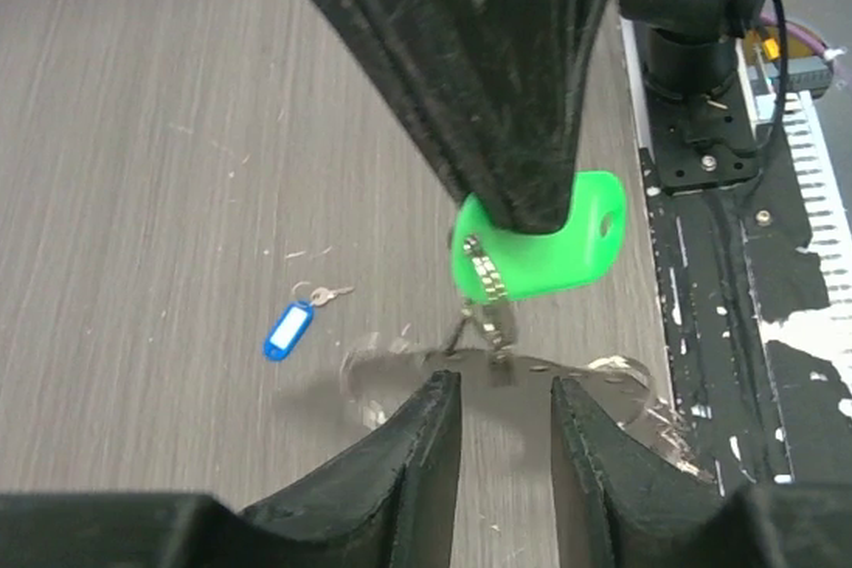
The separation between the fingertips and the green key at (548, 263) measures 0.04 meters.
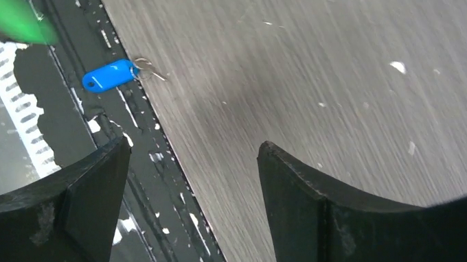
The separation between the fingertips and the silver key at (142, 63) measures 0.13 meters.
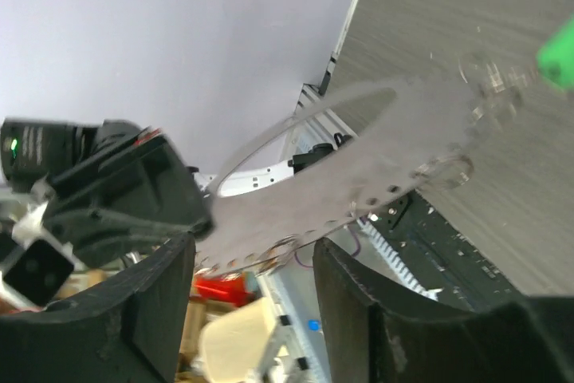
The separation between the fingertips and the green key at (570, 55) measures 0.38 meters.
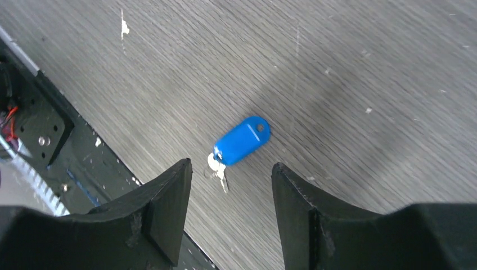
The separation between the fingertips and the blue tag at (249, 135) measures 0.03 meters.
